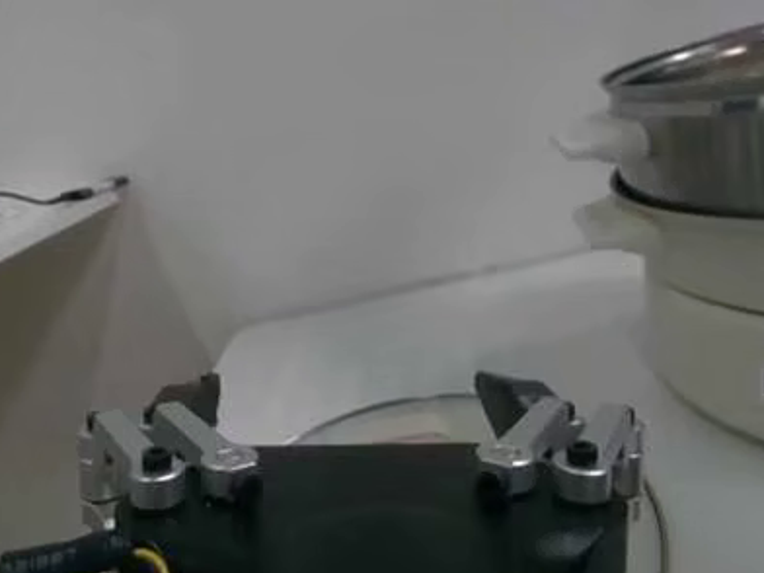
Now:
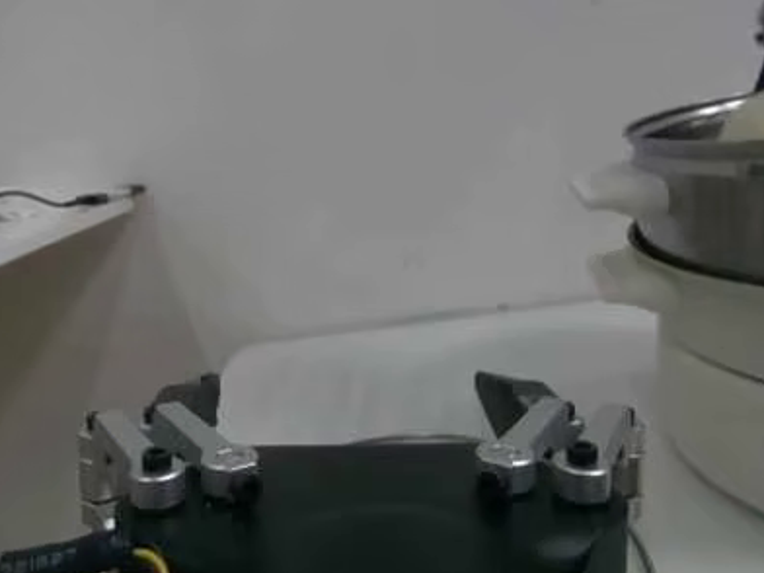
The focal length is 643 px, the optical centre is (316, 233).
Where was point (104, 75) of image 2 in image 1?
[76, 68]
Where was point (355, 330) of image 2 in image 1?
[349, 303]
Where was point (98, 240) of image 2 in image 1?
[86, 234]
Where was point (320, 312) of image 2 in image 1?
[313, 289]
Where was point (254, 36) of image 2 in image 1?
[225, 18]
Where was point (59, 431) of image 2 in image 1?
[62, 429]
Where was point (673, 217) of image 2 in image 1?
[653, 160]
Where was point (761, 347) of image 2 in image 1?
[745, 279]
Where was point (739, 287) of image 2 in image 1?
[721, 222]
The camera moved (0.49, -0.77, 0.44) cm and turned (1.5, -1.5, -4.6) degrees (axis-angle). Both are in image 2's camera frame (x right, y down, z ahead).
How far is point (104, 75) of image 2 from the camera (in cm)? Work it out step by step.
Same point in image 1: (76, 68)
Lens distortion: small
With the camera's turn undone = (76, 68) rotated by (-1.5, 1.5, 4.6) degrees = (110, 70)
Disparity in x = 110 − 104 = 6 px, too small to triangulate
Depth ≈ 77.6 cm
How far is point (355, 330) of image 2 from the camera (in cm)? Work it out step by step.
Same point in image 1: (349, 303)
Lens distortion: small
With the camera's turn undone = (349, 303) rotated by (-1.5, 1.5, 4.6) degrees = (360, 323)
Disparity in y = 323 − 330 = -7 px, too small to triangulate
Depth ≈ 78.4 cm
